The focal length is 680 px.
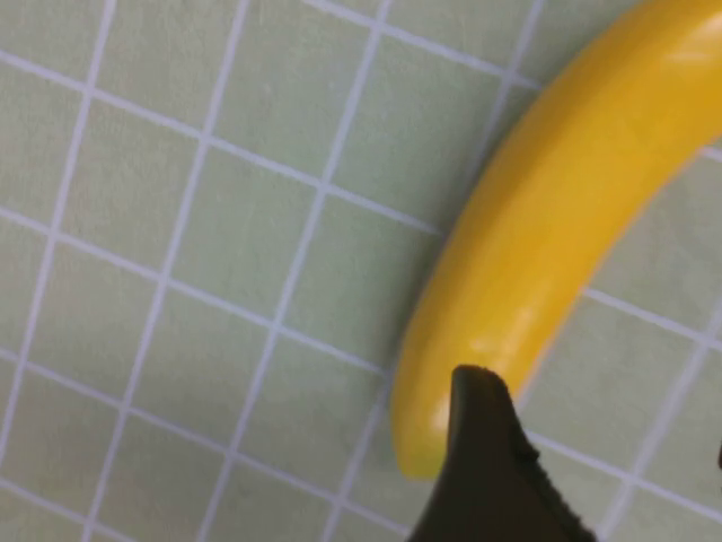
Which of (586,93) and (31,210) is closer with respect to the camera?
(586,93)

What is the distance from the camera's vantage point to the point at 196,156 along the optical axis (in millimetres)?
242

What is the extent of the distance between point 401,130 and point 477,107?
26 millimetres

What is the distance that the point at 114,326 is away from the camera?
0.263m

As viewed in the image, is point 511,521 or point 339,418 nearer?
point 511,521

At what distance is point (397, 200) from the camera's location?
0.758 feet

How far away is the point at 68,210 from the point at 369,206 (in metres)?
0.115

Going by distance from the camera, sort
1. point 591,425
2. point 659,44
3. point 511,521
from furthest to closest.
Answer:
point 591,425 > point 659,44 > point 511,521

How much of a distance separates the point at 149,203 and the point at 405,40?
10.8cm

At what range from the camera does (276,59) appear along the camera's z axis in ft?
0.757

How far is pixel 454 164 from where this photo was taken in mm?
225

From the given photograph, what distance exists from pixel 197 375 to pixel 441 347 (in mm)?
108

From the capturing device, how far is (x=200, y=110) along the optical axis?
0.239 meters

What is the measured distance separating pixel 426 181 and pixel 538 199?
0.191 feet

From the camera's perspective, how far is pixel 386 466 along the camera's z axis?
0.249m

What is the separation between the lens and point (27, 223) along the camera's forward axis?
0.262 metres

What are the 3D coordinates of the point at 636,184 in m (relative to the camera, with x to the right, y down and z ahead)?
(0.071, -0.024, 0.173)

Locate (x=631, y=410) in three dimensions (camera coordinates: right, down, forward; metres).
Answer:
(0.089, 0.042, 0.223)

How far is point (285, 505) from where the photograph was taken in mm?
262

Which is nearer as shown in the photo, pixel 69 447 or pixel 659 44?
pixel 659 44

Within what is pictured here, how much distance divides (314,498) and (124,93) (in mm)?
164

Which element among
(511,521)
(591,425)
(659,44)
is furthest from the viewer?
(591,425)

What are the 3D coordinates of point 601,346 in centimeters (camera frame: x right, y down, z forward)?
(7.9, 2.1, 22.1)
